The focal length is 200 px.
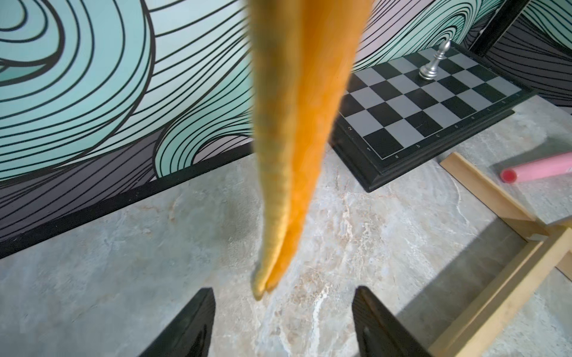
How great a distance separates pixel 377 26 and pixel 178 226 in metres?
0.393

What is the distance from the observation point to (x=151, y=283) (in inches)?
8.43

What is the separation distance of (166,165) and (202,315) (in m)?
0.265

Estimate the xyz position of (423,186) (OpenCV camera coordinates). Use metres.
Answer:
(0.202, 0.006, 0.287)

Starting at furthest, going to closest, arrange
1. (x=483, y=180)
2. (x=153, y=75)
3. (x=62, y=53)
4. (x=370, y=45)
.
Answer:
(x=370, y=45) → (x=483, y=180) → (x=153, y=75) → (x=62, y=53)

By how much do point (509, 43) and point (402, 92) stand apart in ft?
1.228

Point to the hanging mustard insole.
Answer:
(297, 123)

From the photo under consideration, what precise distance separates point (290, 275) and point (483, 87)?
1.414 ft

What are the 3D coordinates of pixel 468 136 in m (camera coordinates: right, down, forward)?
(0.292, -0.067, 0.313)

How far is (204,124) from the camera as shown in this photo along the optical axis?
0.930ft

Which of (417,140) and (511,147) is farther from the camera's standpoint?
(511,147)

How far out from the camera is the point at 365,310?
0.079 meters

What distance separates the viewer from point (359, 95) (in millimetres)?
320

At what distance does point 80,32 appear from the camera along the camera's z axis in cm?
17.0

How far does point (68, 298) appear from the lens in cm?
20.4

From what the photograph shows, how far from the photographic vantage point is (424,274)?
0.747 feet

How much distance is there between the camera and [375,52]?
1.138 feet
